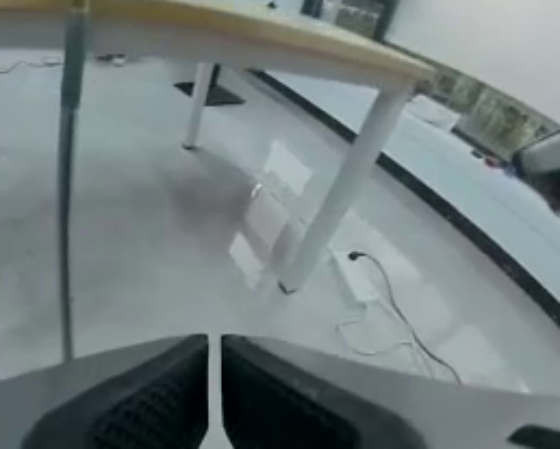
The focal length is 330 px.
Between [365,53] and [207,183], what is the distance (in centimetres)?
90.6

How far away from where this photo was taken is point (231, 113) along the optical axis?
190.7 cm

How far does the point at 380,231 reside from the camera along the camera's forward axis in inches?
58.19

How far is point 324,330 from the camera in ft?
3.127

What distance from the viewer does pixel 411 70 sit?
59.3 centimetres

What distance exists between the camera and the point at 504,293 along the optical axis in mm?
1462

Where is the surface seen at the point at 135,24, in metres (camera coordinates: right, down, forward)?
(-0.141, -0.206, 0.276)

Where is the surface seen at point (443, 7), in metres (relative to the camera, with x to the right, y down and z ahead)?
(1.117, -1.339, 1.816)

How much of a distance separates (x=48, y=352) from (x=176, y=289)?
36.6 centimetres

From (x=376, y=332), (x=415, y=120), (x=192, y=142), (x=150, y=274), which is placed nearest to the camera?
(x=150, y=274)

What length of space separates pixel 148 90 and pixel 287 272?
4.921 ft

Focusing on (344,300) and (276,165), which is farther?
(276,165)

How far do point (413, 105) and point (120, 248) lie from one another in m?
1.969

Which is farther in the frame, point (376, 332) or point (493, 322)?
point (493, 322)

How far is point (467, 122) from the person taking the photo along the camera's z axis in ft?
6.376

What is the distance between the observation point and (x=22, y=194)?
2.758 feet

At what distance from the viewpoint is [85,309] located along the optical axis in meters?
0.701

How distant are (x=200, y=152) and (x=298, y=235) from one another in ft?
1.964

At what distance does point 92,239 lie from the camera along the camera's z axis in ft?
2.803

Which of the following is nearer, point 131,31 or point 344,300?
point 131,31

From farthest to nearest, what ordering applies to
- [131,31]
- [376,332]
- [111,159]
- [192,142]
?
[192,142], [111,159], [376,332], [131,31]

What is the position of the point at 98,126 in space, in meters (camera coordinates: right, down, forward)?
(-0.817, -0.443, 1.297)

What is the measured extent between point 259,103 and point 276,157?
786mm
